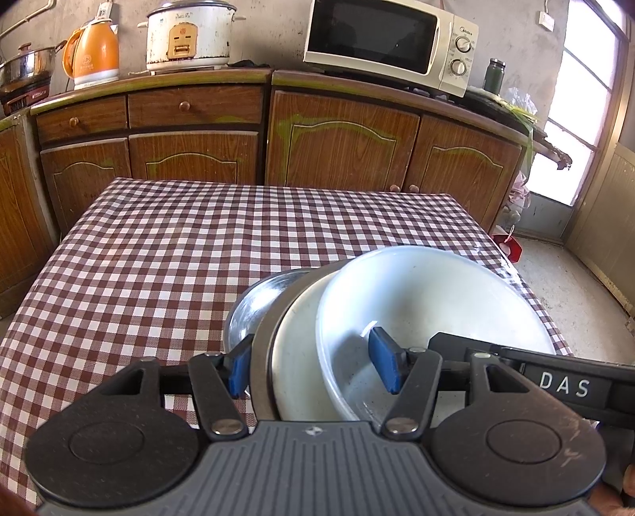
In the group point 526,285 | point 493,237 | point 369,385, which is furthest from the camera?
point 493,237

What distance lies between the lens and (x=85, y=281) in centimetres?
34.5

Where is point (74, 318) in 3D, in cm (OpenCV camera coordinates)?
(-32.6, 6.7, 29.4)

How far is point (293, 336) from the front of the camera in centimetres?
11.1

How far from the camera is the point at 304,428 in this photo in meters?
0.06

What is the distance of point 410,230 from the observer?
58.1cm

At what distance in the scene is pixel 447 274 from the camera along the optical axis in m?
0.16

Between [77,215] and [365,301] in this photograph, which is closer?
[365,301]

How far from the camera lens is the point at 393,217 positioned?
608mm

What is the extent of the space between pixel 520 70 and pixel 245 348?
1.61 meters

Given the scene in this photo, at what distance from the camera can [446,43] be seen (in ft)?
1.84

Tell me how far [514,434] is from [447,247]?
1.832 ft

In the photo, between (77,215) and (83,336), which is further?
(77,215)

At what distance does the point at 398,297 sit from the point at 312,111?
2.042 ft

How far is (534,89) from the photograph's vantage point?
37.60 inches

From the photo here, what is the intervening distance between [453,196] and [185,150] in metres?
0.78

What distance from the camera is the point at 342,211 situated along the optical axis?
0.59m

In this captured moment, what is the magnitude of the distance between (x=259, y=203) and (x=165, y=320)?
1.040 ft

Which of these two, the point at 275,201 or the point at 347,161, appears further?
the point at 347,161

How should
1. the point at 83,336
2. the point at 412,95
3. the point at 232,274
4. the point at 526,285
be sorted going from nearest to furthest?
the point at 83,336
the point at 232,274
the point at 526,285
the point at 412,95

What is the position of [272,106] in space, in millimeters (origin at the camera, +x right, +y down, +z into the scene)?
(-105, -392, 627)

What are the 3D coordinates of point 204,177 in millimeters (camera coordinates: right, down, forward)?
(-300, -248, 733)

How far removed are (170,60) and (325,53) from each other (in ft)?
1.41
